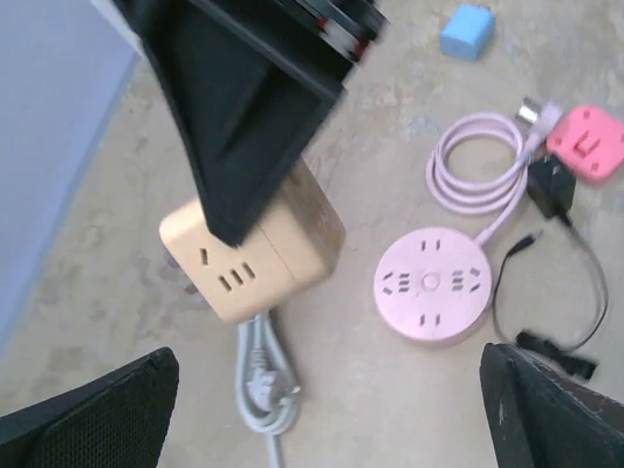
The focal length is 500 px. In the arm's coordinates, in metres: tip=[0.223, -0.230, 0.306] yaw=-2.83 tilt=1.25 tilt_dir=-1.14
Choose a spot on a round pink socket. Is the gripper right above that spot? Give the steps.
Round pink socket: at (433, 277)
Spot straight below the gripper: (473, 430)
Error right in the image ≈ -0.020 m
Error up in the image ≈ 0.122 m
Image right, in the arm's axes = (cos(yaw), sin(yaw)) = (cos(-2.83), sin(-2.83)) = (-0.952, -0.307)
Image up, in the arm's axes = (-sin(yaw), cos(yaw)) = (0.307, -0.952)
Move = error right * image right + error up * image up = -0.020 * (-0.952, -0.307) + 0.122 * (0.307, -0.952) = (0.056, -0.110) m
Target = tip + move = (0.223, -0.230) + (0.056, -0.110) = (0.279, -0.340) m
Distance to move = sqrt(0.056^2 + (-0.110)^2) = 0.123 m
Lined up (within 0.02 m)? 0.123 >= 0.02, so no
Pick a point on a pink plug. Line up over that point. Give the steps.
Pink plug: at (591, 140)
Spot straight below the gripper: (473, 430)
Error right in the image ≈ 0.124 m
Error up in the image ≈ 0.238 m
Image right, in the arm's axes = (cos(yaw), sin(yaw)) = (cos(-2.83), sin(-2.83)) = (-0.952, -0.307)
Image up, in the arm's axes = (-sin(yaw), cos(yaw)) = (0.307, -0.952)
Move = error right * image right + error up * image up = 0.124 * (-0.952, -0.307) + 0.238 * (0.307, -0.952) = (-0.045, -0.265) m
Target = tip + move = (0.223, -0.230) + (-0.045, -0.265) = (0.178, -0.495) m
Distance to move = sqrt((-0.045)^2 + (-0.265)^2) = 0.269 m
Lined up to begin with (within 0.02 m)? 0.269 >= 0.02, so no
